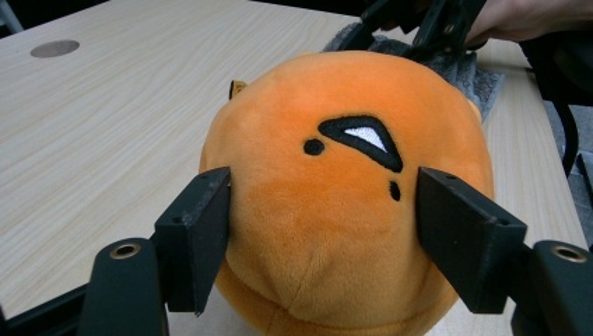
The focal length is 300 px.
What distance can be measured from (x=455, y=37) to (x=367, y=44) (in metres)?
0.093

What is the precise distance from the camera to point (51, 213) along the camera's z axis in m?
0.189

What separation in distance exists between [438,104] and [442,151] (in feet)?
0.073

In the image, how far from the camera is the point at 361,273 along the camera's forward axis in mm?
80

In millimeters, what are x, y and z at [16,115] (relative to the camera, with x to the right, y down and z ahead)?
(-242, -45, 260)

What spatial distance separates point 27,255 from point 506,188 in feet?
0.985

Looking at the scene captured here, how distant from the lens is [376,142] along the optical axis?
8.9 cm

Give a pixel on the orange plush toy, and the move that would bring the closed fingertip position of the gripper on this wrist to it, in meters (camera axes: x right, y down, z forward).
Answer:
(343, 189), offset (0.003, -0.001, -0.029)

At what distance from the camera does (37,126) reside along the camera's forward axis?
25.0cm

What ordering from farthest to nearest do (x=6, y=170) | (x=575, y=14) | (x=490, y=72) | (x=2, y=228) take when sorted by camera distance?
(x=490, y=72) → (x=575, y=14) → (x=6, y=170) → (x=2, y=228)

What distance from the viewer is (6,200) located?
195mm

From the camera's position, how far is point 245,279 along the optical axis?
0.088m

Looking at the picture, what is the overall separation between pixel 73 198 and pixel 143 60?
196 millimetres

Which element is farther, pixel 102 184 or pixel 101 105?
pixel 101 105

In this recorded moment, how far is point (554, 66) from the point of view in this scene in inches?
11.87

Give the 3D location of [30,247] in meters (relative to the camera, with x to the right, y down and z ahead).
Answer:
(-0.152, 0.045, 0.172)

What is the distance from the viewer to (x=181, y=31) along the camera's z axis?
393 millimetres

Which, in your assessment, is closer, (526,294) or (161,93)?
(526,294)
